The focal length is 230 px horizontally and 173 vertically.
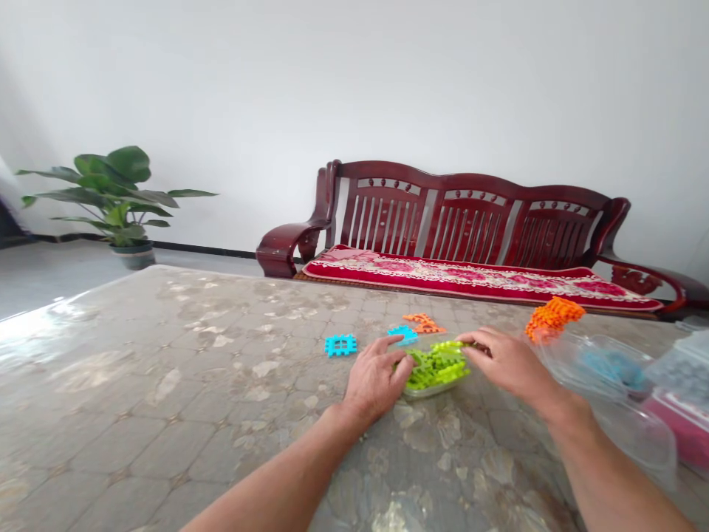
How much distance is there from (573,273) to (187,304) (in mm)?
1780

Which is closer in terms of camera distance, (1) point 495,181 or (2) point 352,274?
(2) point 352,274

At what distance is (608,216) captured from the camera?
41.85 inches

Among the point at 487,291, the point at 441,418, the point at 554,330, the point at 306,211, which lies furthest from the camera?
the point at 306,211

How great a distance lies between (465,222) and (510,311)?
887 millimetres

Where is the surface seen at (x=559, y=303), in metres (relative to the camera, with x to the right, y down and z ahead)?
(0.433, 0.107, 0.420)

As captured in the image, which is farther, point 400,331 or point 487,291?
point 487,291

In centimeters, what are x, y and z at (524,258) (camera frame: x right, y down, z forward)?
(104.1, -5.9, 125.4)

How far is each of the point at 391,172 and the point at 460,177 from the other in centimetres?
39.3

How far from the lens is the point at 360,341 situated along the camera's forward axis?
1.491 ft

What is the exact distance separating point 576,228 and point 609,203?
0.23 meters

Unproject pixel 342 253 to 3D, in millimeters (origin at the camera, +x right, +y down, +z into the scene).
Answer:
(-53, -83, 1242)

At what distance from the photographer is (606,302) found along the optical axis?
0.84 metres

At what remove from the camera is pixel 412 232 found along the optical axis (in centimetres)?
131.8

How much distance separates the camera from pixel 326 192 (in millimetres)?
1295

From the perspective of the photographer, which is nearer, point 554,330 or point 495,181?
point 554,330

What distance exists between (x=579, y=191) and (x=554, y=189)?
15.0cm

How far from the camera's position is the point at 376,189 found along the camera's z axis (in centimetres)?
128.0

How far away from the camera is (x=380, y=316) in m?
0.53

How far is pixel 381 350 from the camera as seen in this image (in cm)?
35.6

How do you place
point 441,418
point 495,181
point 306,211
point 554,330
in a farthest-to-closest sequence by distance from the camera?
point 306,211
point 495,181
point 554,330
point 441,418

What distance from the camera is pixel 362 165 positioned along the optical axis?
49.10 inches

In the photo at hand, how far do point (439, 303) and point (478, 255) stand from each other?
891 millimetres
